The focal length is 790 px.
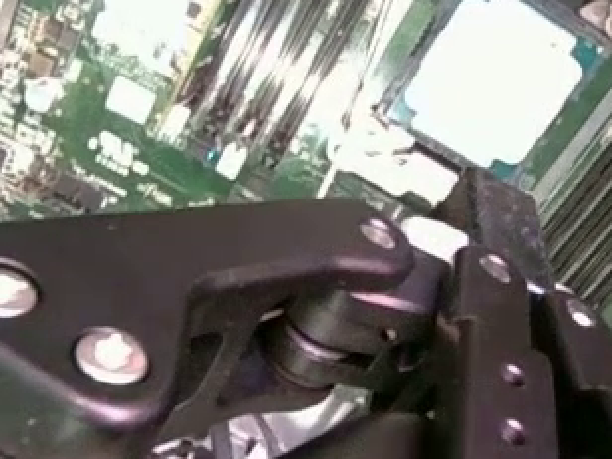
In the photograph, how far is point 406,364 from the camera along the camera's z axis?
0.12m

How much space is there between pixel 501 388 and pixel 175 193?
0.684 ft

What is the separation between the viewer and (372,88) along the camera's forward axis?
250mm

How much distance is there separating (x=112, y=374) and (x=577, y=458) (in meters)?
0.06

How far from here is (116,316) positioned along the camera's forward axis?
0.08m

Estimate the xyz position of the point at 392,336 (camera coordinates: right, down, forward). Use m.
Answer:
(0.013, 0.016, 0.115)

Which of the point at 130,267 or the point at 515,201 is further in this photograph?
the point at 515,201

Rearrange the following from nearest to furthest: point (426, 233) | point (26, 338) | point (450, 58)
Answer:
point (26, 338), point (426, 233), point (450, 58)

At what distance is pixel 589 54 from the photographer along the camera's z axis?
228 millimetres

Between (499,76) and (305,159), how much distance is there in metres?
0.07

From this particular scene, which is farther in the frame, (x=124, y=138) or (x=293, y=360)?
(x=124, y=138)

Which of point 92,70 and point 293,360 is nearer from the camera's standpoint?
point 293,360

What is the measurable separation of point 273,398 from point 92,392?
0.144ft

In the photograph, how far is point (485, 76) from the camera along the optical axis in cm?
23.5

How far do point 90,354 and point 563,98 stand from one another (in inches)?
7.63

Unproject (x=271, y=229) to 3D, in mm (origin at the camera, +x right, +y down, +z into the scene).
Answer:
(-4, 0, 107)

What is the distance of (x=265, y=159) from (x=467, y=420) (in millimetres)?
186

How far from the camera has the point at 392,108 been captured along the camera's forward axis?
0.25 metres

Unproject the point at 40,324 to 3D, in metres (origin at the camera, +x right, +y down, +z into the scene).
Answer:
(-0.024, 0.009, 0.075)

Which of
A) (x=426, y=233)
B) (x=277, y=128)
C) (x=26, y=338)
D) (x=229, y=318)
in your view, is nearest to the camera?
(x=26, y=338)

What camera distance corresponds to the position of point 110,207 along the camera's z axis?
29.2 cm

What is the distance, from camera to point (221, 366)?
0.11 meters

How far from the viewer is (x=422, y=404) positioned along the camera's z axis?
102 millimetres
